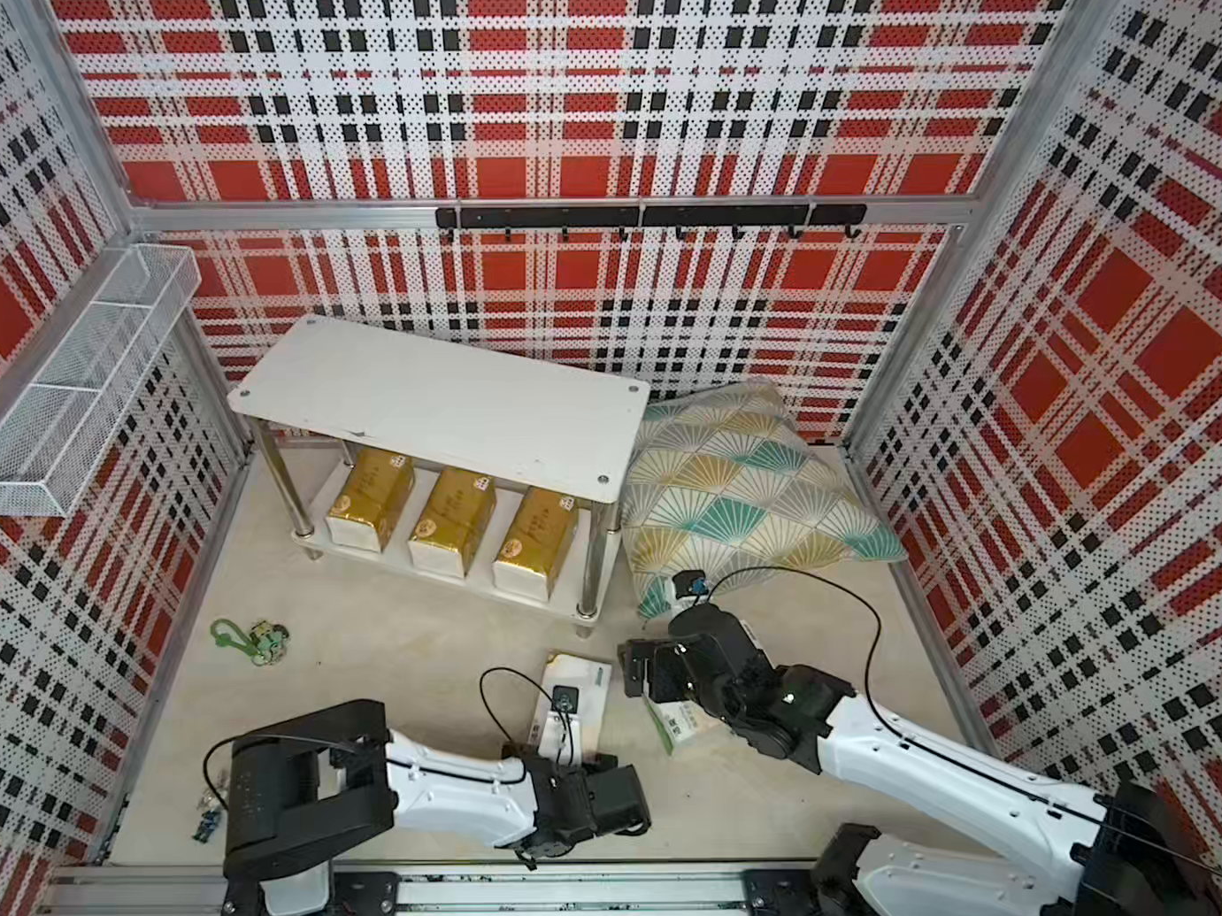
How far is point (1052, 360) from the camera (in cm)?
81.8
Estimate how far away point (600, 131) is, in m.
0.849
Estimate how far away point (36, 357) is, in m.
0.733
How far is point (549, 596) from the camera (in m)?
0.932
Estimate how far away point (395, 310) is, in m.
1.069
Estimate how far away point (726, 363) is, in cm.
117.1
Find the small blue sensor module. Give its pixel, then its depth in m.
(211, 800), 0.479 m
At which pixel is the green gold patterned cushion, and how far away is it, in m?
(725, 481), 0.953 m
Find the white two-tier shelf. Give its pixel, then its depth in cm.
(497, 476), 74.3 cm
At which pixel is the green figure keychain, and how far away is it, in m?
(265, 643), 0.954 m
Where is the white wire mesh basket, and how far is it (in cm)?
(38, 464), 69.4 cm
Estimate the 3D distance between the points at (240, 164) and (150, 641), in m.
0.701
